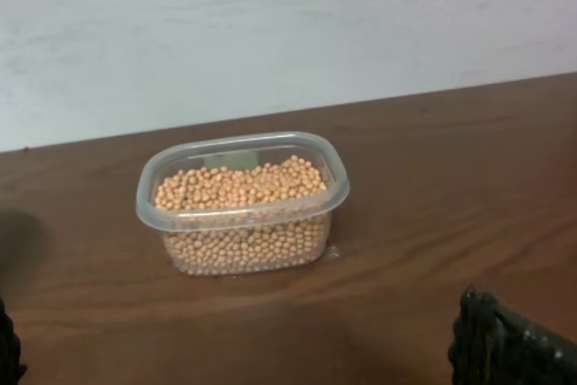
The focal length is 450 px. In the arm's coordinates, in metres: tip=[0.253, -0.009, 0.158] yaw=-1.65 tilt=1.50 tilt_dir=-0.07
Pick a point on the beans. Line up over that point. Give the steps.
Beans: at (237, 188)
Spot straight below the gripper: below the image
Gap right in the image ≈ -0.007 m
Gap up in the image ≈ 0.252 m
Image right, in the arm's axes = (cos(yaw), sin(yaw)) = (cos(-1.65), sin(-1.65)) = (-0.079, -0.997)
Image up, in the arm's axes = (-sin(yaw), cos(yaw)) = (0.997, -0.079)
Move = gap right · image right + gap up · image up = -0.007 · (-0.079, -0.997) + 0.252 · (0.997, -0.079) = (0.252, -0.013) m
Target = tip + move = (0.253, -0.009) + (0.252, -0.013) = (0.505, -0.022) m
Distance to move = √(0.252² + (-0.013)²) = 0.252 m
Already lined up (within 0.02 m)? 0.252 ≥ 0.02, so no
